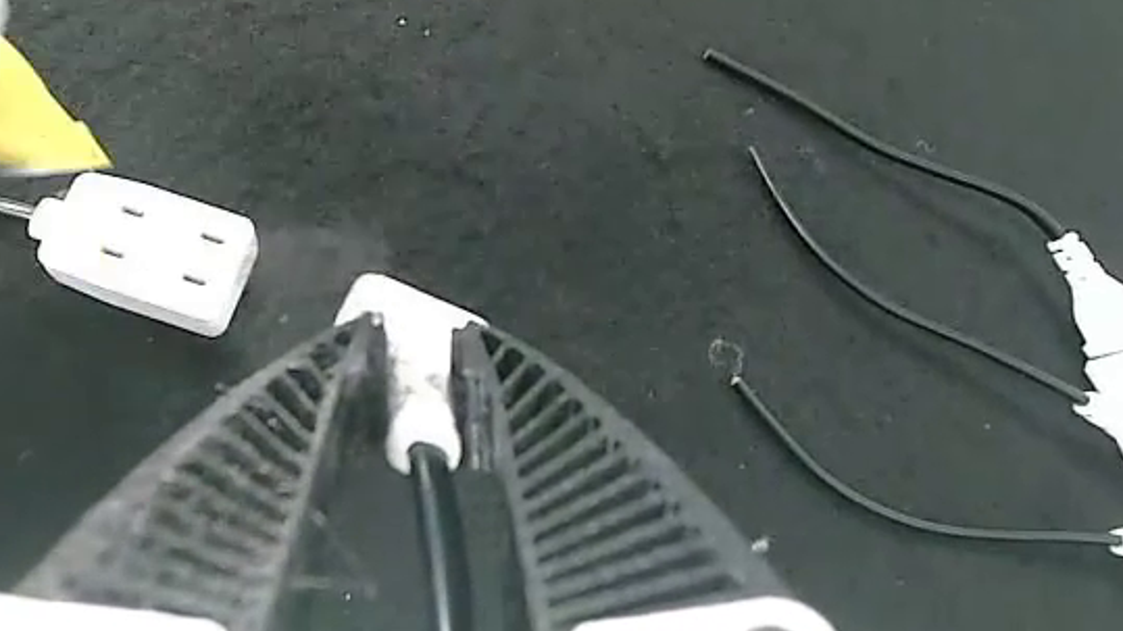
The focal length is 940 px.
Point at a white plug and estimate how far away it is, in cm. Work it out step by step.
Pixel: (161, 255)
Edge pixels: (34, 213), (244, 282)
Apparent size = √((244 − 34)² + (282 − 213)²) = 221 px
True size ≈ 5.5 cm
Depth = focal length × true size / apparent size = 940 × 5.5 / 221 = 23.4 cm
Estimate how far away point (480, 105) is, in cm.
29.0
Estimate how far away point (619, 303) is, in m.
0.277
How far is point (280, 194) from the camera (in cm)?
26.8
